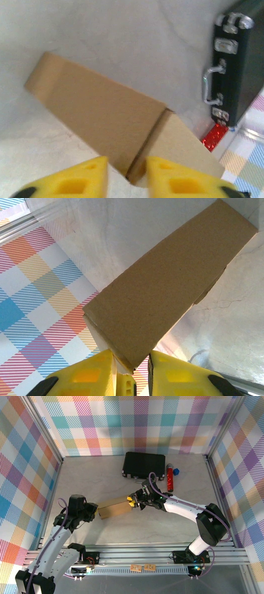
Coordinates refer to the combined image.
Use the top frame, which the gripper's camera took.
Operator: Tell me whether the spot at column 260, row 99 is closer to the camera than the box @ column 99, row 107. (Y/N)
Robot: N
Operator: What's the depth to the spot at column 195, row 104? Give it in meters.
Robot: Somewhere near 0.459 m.
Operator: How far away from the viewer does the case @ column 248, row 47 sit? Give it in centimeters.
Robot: The camera is 36.8 cm from the case @ column 248, row 47.
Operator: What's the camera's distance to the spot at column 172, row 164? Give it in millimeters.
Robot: About 81 mm from the camera.
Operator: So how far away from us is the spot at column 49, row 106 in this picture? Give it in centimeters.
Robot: About 14.6 cm from the camera.
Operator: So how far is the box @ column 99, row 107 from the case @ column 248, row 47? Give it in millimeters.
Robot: Best guess: 361 mm.
